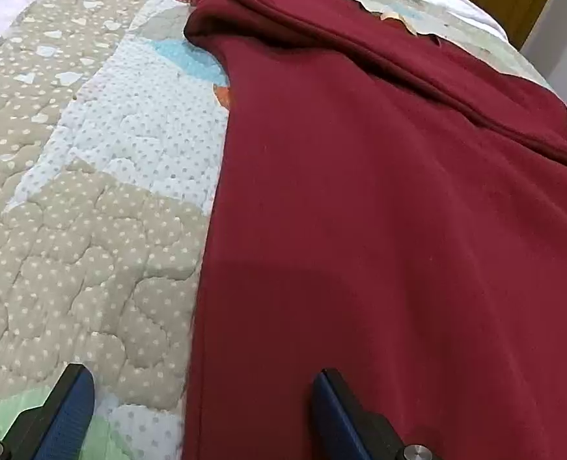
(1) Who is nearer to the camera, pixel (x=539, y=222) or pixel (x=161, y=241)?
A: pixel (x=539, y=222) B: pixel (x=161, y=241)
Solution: B
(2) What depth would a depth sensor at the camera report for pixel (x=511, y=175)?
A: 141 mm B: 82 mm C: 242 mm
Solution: C
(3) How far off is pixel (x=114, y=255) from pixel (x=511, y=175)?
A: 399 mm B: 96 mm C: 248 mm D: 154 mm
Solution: C
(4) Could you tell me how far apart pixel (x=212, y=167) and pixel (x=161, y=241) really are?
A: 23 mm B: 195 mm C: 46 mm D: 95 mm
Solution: C
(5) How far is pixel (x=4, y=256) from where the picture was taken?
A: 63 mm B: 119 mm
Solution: B
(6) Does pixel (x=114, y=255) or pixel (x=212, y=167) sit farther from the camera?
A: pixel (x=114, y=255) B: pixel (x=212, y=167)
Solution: B
